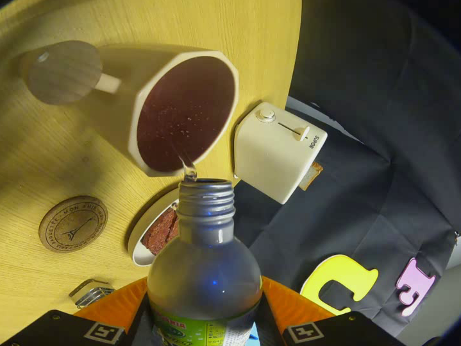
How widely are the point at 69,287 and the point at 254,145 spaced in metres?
0.42

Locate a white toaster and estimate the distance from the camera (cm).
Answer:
(276, 148), 36.8 cm

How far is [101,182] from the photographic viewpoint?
0.606 ft

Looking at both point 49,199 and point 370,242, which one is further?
point 370,242

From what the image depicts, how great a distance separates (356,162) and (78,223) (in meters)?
1.02

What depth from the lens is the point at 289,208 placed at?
2.433 feet

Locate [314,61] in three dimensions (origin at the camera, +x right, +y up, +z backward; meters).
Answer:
(0.357, 0.533, -0.704)

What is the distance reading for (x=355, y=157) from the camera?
0.86m

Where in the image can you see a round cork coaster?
(73, 224)

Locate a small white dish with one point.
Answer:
(142, 242)

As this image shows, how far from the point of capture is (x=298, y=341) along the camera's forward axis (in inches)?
2.07

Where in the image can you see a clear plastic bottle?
[203, 264]

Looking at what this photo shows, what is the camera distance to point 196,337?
0.07m

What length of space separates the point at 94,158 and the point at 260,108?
332 mm

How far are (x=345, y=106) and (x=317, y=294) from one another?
881 millimetres

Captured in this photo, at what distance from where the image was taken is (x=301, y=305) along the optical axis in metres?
0.09

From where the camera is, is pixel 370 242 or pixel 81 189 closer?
pixel 81 189

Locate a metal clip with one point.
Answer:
(90,293)

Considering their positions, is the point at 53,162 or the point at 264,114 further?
the point at 264,114

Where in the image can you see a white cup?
[183,113]

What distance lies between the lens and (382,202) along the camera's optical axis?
30.12 inches

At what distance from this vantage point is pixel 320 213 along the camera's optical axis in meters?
0.74

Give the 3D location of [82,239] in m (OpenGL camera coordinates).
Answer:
(-0.167, -0.083, -0.183)
